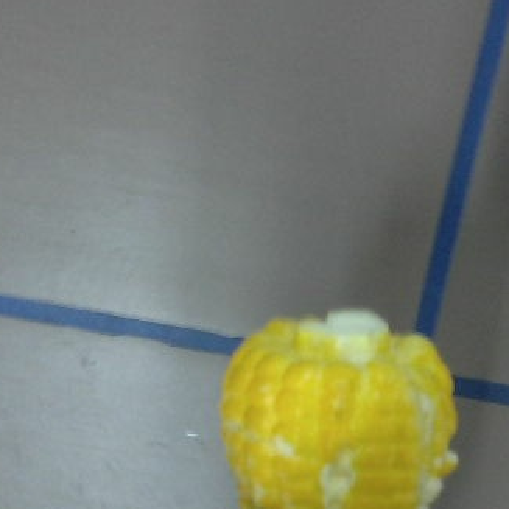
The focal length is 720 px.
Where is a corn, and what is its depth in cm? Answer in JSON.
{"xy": [335, 408], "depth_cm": 12.9}
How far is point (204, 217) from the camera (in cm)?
33.7
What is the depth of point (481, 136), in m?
0.329
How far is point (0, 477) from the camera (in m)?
0.359
